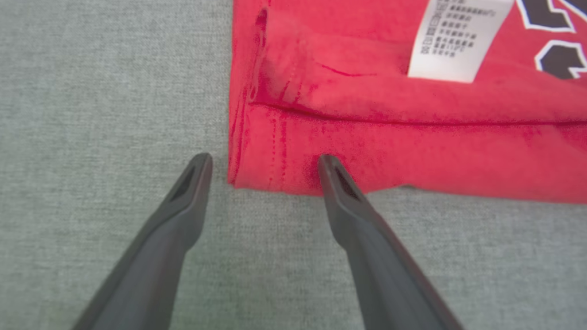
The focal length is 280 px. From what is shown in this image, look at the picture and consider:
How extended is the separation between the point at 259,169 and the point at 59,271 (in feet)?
0.28

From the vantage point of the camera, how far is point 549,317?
11.4 centimetres

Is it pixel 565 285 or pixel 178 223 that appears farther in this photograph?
pixel 565 285

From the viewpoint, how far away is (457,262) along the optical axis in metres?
0.11

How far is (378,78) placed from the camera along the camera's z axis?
117 mm

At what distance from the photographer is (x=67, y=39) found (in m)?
0.12

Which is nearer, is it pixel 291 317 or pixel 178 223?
pixel 178 223

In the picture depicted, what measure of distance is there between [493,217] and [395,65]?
73 mm

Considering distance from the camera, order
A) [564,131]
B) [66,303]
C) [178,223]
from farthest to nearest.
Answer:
[564,131]
[66,303]
[178,223]

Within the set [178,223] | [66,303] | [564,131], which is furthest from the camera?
[564,131]

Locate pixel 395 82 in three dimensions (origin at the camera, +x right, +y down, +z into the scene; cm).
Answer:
(4.2, -3.4, 11.6)

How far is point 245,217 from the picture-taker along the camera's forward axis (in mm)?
109

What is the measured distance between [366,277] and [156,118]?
0.10 m

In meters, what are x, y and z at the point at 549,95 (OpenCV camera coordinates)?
(0.106, -0.029, 0.117)

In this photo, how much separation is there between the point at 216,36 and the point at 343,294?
0.12m

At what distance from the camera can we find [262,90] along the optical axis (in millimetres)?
110

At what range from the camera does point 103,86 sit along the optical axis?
11.5cm

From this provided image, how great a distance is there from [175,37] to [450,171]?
13.1 cm

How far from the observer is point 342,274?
0.11 meters

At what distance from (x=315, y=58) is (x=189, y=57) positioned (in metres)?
0.06

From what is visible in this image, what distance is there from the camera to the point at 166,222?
70mm

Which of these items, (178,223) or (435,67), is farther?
(435,67)

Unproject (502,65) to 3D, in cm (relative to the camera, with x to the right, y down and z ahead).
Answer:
(9.4, -4.5, 12.5)
